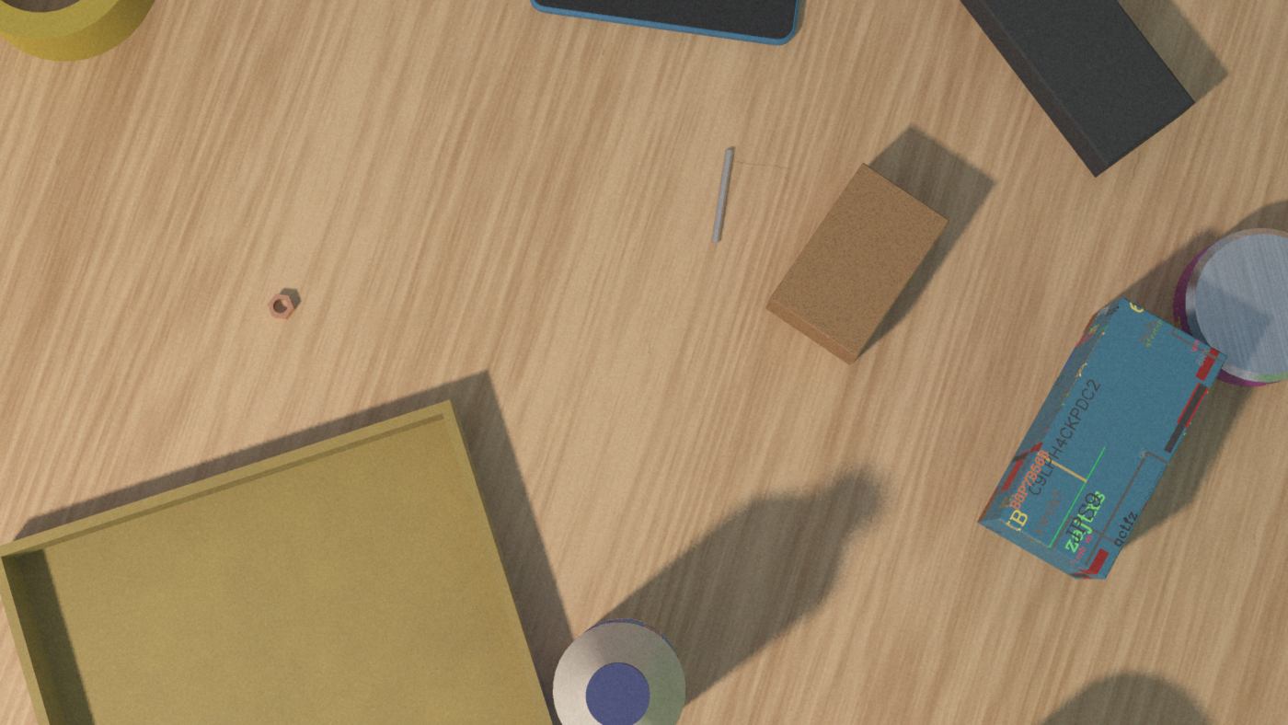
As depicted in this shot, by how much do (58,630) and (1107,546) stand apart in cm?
56.9

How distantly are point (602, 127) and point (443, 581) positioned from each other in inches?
10.65

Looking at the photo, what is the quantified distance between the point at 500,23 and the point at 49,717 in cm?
45.6

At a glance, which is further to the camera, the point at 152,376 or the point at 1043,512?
the point at 152,376

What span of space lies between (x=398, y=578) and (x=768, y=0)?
385 millimetres

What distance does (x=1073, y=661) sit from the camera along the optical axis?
3.633 feet

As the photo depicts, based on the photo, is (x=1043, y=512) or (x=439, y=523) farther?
(x=439, y=523)

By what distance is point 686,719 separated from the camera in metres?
1.10

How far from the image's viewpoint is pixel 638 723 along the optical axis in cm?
95.8

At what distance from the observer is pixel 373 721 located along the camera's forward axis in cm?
110.1

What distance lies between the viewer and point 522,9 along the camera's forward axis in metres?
1.15

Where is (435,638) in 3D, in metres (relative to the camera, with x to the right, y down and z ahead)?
(-0.115, 0.152, 1.106)

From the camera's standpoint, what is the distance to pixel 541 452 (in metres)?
1.12

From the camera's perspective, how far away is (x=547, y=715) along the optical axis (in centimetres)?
107.3

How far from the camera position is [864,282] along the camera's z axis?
108.7cm

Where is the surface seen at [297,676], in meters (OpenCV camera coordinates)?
(-0.190, 0.173, 1.104)
